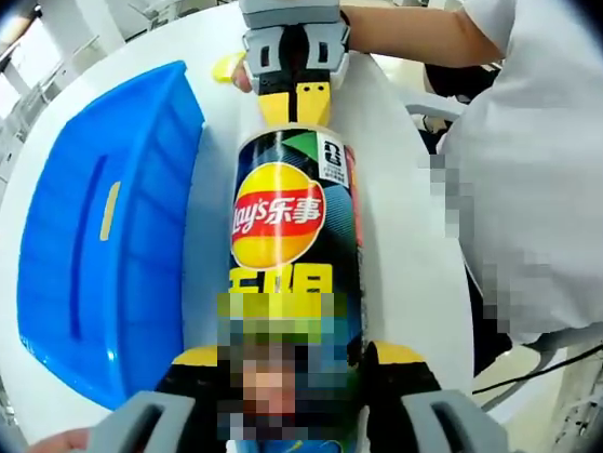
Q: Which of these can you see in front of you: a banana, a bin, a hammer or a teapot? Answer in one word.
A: Bin
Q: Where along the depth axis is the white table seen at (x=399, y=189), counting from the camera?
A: 163 mm
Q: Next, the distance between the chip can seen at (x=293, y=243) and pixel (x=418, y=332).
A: 114 mm
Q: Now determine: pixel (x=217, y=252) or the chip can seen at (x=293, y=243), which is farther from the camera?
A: pixel (x=217, y=252)
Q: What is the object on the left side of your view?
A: It is a blue plastic bin.
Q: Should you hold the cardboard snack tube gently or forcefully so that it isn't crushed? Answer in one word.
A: Gently
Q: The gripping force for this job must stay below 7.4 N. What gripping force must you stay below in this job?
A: You must stay below 7.4 N.
